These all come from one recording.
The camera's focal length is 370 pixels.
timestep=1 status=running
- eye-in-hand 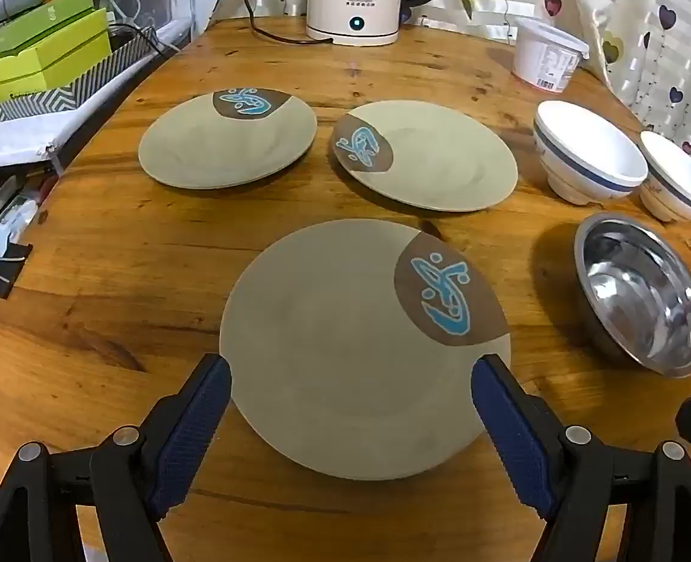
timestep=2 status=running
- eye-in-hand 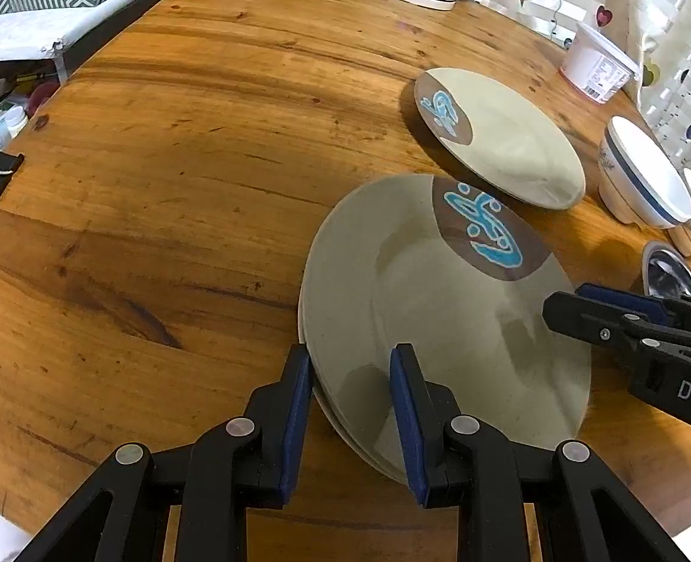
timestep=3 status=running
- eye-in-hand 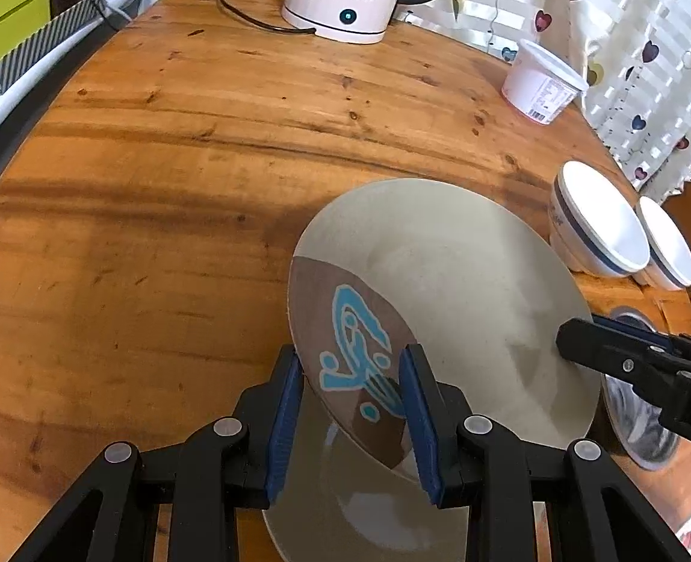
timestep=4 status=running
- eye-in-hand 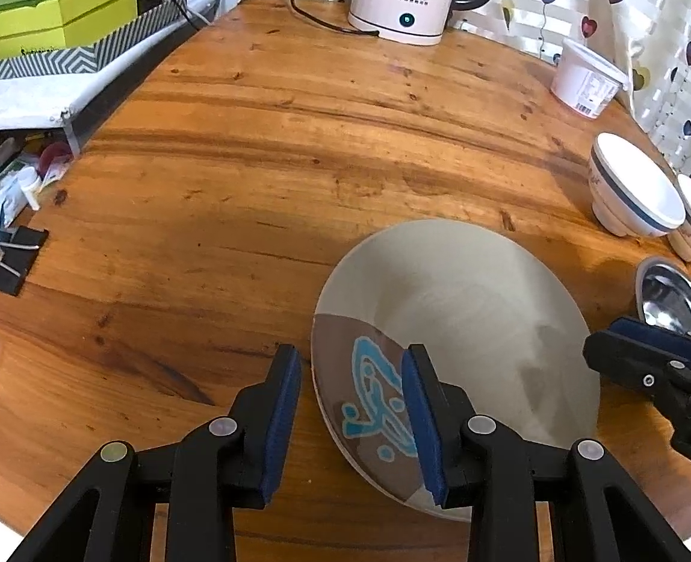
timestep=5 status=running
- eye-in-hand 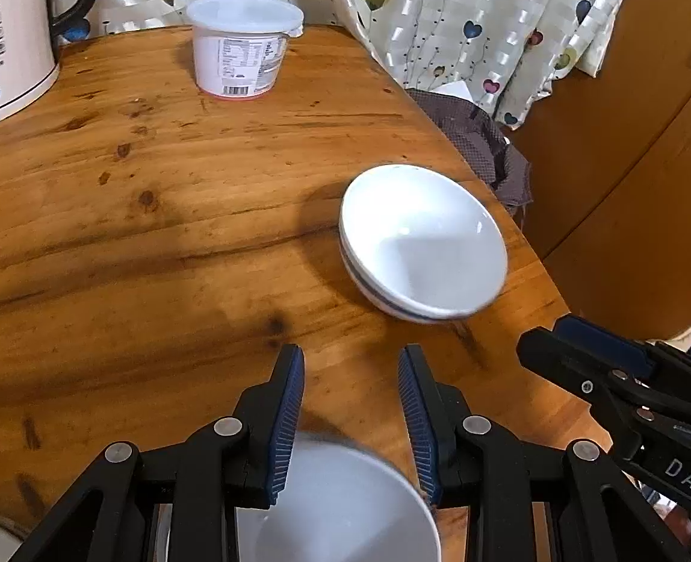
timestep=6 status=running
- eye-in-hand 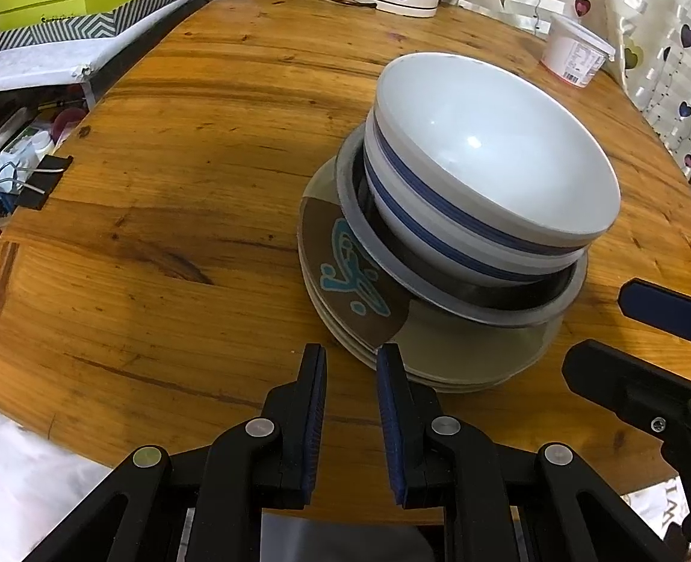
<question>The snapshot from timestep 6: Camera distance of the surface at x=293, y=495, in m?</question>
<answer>~0.07 m</answer>
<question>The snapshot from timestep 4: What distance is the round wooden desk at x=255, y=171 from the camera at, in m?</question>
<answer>~0.24 m</answer>
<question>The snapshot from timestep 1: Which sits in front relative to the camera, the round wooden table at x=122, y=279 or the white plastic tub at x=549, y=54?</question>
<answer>The round wooden table</answer>
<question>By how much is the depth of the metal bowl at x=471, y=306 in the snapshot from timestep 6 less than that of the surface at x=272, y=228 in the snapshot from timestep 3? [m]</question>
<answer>0.09 m</answer>
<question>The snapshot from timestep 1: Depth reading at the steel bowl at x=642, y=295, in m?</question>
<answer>~0.21 m</answer>
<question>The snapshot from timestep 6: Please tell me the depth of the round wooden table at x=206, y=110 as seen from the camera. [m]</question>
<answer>~0.25 m</answer>
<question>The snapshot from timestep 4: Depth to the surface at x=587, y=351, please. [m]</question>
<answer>~0.14 m</answer>
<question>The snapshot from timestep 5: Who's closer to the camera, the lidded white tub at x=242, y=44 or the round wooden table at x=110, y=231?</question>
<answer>The round wooden table</answer>
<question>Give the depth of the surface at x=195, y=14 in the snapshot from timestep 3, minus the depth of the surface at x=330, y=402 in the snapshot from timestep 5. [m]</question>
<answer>0.14 m</answer>
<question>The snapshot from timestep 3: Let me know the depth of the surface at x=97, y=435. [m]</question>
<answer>~0.13 m</answer>
